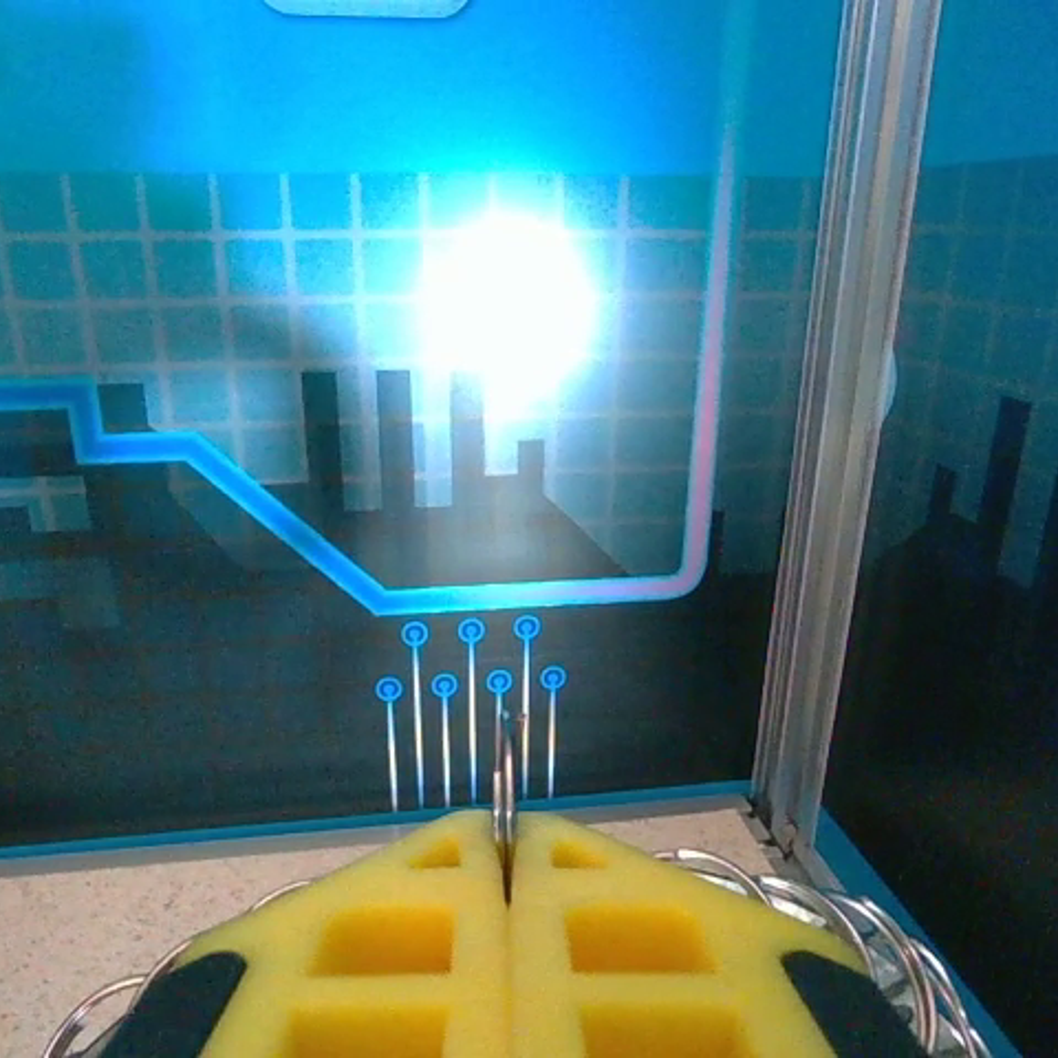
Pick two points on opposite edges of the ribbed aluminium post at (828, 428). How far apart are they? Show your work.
Real size ~ 4.7 cm
Edge pixels: (800, 425), (880, 435)
Size in the image = sqrt((880 - 800)**2 + (435 - 425)**2) = 81 px
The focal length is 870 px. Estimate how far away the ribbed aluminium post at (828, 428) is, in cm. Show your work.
Depth = focal length * real size / size in the image = 870 * 4.7 / 81 = 50.5 cm
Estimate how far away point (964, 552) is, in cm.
44.4
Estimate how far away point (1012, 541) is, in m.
0.411
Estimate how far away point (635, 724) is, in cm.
60.3
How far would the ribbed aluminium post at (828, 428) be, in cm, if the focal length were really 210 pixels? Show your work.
Depth = focal length * real size / size in the image = 210 * 4.7 / 81 = 12.2 cm
